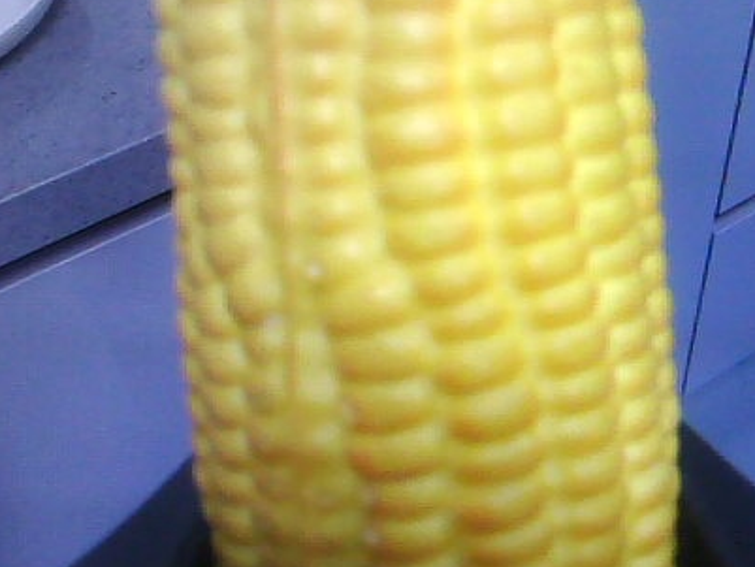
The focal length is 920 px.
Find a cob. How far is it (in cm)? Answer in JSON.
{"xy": [428, 317], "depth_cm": 7.7}
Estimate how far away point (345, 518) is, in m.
0.081
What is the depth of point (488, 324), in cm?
7.8
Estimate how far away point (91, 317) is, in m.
0.603
